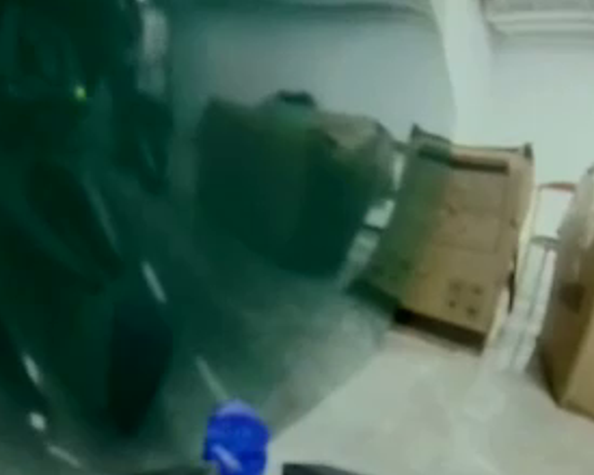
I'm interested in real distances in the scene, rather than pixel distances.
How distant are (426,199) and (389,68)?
322 millimetres

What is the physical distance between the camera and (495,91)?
3.03 metres

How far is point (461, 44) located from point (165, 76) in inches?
105.81

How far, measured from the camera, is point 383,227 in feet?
1.40

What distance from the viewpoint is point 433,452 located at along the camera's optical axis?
369mm

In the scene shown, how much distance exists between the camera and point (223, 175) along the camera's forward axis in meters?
0.18

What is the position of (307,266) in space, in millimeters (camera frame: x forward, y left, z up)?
(290, -10, -26)

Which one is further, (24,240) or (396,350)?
(396,350)

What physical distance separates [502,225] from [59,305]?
0.87 m

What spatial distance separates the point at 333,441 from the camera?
36.8 cm

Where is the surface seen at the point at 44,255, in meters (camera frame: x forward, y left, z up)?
(0.125, 0.117, -0.004)

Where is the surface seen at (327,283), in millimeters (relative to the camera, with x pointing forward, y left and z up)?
(335, -32, -47)

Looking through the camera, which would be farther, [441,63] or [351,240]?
[441,63]

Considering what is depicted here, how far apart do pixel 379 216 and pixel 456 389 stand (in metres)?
0.41

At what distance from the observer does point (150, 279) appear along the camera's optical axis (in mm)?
167

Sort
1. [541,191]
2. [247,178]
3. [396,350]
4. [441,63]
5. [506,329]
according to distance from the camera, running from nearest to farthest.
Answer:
[247,178]
[441,63]
[396,350]
[506,329]
[541,191]

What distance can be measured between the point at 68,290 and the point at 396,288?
562mm

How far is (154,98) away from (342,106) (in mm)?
159

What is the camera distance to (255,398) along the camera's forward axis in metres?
0.29

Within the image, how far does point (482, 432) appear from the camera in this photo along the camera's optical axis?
1.410 feet

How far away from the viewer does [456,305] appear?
2.652 feet

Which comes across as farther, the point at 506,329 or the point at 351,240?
the point at 506,329

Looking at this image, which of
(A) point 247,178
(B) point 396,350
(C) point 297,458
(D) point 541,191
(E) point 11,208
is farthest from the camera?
(D) point 541,191
